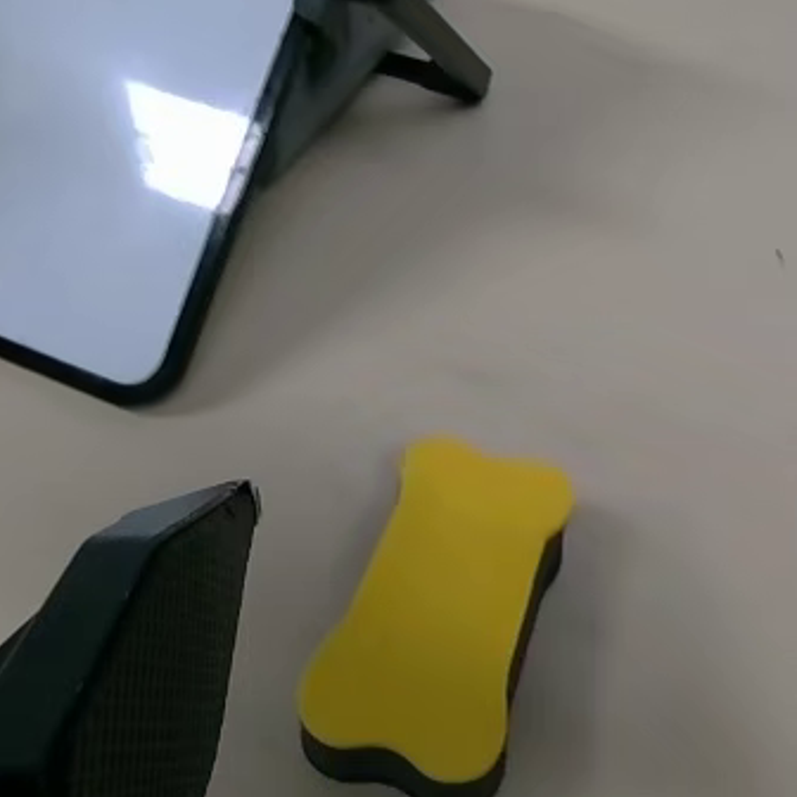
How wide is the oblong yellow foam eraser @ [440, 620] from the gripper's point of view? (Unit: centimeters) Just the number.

3.2

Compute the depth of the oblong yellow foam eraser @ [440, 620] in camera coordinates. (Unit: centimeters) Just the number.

16.9

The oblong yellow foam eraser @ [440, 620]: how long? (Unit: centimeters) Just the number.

6.7

